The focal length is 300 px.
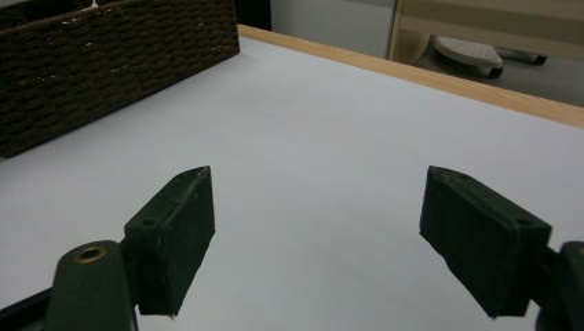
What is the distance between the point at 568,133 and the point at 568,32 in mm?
1081

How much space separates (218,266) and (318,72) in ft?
1.114

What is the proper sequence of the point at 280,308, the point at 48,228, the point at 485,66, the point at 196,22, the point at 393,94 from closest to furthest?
the point at 280,308
the point at 48,228
the point at 393,94
the point at 196,22
the point at 485,66

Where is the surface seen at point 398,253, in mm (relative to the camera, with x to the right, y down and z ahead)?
(84, 69, 233)

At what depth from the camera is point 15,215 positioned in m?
0.281

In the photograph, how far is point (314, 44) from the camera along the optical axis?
599 millimetres

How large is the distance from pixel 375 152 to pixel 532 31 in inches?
48.56

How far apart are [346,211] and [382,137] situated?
0.118 m

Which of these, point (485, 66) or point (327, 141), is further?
point (485, 66)

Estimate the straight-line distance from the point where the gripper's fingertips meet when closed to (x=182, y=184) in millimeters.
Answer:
48

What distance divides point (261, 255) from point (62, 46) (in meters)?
0.328

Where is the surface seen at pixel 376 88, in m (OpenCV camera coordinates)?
(0.120, -0.107, 0.421)

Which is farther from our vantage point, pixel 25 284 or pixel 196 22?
pixel 196 22

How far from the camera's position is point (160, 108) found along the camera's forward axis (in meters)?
0.411

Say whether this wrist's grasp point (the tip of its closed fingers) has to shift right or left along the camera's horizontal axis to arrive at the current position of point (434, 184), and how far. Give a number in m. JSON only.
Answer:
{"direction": "right", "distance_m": 0.034}

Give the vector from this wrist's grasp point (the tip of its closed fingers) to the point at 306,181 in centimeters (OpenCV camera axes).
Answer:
(0.6, 0.9, 18.3)

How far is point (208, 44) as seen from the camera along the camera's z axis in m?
0.476

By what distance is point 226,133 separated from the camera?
361mm

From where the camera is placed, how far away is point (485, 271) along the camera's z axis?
0.073m

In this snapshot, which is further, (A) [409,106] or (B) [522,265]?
(A) [409,106]

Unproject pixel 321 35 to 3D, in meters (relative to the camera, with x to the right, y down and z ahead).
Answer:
(0.164, -0.703, 1.617)

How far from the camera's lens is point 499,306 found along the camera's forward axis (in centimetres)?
6.9

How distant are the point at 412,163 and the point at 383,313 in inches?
6.28

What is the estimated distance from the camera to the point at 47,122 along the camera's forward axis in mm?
353

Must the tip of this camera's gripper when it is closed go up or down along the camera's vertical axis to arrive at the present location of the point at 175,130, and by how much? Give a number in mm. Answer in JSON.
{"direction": "up", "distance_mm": 50}

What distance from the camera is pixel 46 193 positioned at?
11.82 inches

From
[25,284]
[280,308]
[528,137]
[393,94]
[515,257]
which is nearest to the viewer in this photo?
[515,257]
